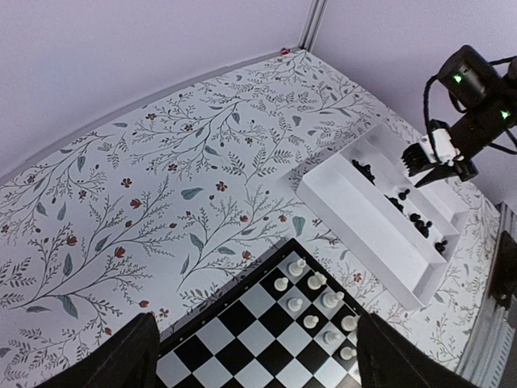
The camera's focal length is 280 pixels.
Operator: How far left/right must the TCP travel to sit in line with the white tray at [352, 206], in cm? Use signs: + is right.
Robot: 15.3
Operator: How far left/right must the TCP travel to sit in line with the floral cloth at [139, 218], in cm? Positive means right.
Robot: -15.9
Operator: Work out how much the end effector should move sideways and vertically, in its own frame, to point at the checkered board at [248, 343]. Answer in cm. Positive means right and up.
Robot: (-0.9, -18.2)
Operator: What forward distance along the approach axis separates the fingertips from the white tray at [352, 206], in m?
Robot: 0.310
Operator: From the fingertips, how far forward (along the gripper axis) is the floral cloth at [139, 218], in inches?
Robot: 9.3
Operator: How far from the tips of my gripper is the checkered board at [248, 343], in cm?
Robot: 21.3
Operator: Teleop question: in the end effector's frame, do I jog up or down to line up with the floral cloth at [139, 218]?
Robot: down
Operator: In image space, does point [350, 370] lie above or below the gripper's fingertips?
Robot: below
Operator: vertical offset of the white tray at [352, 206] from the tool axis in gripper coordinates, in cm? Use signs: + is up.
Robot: -11.8
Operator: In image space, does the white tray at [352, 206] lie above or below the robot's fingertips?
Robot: above
